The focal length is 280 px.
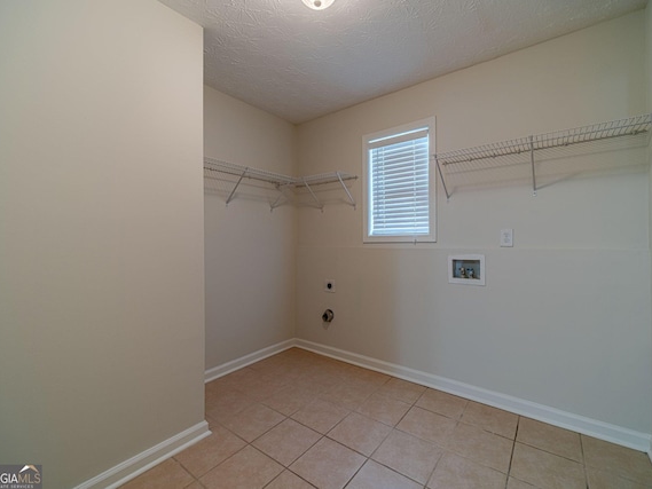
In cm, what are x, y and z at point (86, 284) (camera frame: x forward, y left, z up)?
(129, 105, -18)

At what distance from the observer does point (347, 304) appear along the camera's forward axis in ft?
8.73

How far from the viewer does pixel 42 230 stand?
1182 mm

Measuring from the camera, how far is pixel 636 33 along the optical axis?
147 centimetres

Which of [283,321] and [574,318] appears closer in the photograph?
[574,318]

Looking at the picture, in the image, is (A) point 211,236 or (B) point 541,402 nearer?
(B) point 541,402

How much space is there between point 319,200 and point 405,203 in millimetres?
918

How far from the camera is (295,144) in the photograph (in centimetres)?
308

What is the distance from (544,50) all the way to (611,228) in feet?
3.81

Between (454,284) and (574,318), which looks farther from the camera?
(454,284)

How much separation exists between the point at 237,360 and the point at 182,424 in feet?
3.06

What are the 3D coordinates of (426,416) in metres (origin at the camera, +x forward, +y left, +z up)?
(1.80, -0.65, -1.11)

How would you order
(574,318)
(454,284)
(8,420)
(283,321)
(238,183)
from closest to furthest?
1. (8,420)
2. (574,318)
3. (454,284)
4. (238,183)
5. (283,321)

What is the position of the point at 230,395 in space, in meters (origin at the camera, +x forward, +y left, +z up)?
(2.10, 0.69, -1.11)

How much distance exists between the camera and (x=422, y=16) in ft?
5.14

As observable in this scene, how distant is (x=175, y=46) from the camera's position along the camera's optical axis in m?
1.58

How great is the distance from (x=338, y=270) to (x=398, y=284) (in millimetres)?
627

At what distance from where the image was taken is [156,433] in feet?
4.93

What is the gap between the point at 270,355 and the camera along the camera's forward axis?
9.19 feet

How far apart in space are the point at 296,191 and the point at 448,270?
1.77 m

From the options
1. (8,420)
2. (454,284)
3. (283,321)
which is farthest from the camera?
(283,321)

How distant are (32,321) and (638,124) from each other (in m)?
2.91

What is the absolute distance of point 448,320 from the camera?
2088 millimetres
